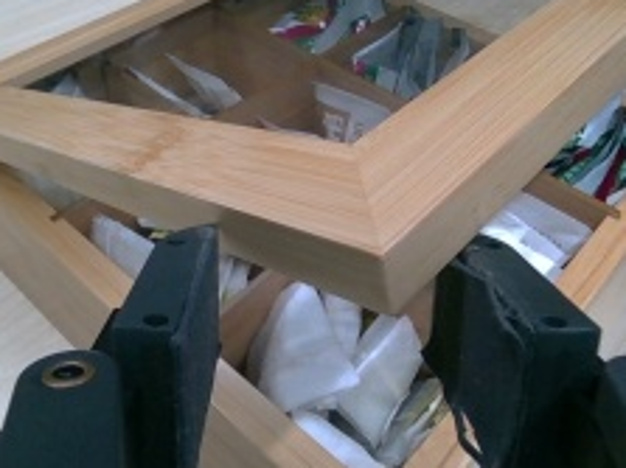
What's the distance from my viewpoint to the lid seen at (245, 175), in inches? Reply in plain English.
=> In camera coordinates, the lid seen at (245, 175) has a depth of 4.4 inches.
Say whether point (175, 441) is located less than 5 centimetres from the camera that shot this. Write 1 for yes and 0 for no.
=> 0
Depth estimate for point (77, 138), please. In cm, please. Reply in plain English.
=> The depth of point (77, 138) is 16.8 centimetres.
